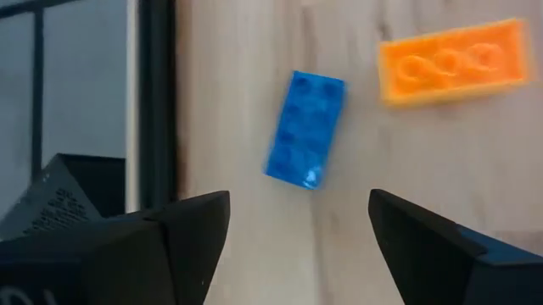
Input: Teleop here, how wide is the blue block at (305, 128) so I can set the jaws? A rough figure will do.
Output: Approximately 3 centimeters.
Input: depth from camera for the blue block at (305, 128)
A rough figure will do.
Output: Approximately 15 centimeters.
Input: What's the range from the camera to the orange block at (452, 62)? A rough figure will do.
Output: Approximately 13 centimeters.
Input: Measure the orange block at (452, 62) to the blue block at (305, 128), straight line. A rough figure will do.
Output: Approximately 7 centimeters.
